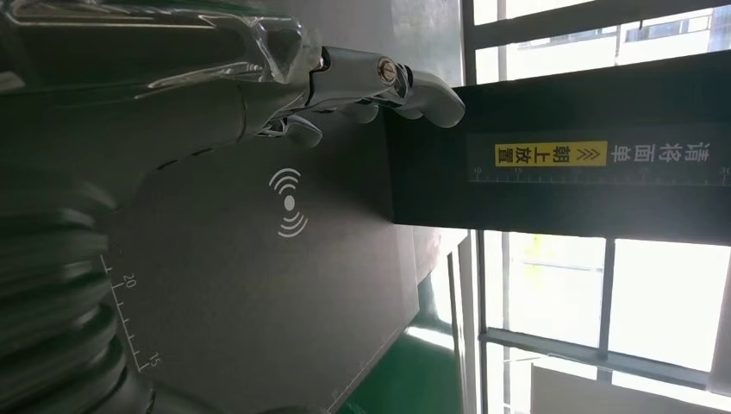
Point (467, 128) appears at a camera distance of 36.0cm.
